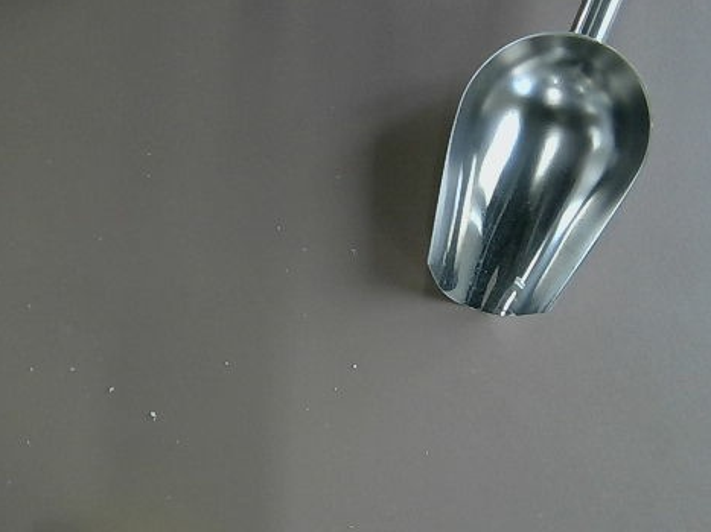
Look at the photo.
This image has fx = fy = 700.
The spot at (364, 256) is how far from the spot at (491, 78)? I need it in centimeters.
11.5 centimeters

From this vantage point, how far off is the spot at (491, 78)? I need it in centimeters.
35.2 centimeters

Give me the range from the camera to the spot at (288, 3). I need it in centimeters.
39.2 centimeters

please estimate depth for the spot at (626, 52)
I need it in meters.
0.390 meters

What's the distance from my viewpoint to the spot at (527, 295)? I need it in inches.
14.6 inches

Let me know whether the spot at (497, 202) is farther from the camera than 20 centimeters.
Yes

